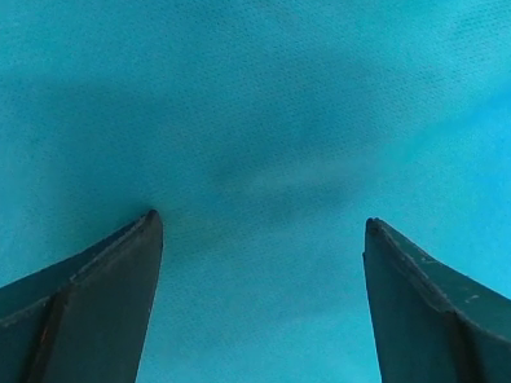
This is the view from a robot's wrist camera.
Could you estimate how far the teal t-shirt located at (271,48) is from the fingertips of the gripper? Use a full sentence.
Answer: Distance from the claw tips to the teal t-shirt located at (271,48) is estimated at 52 mm.
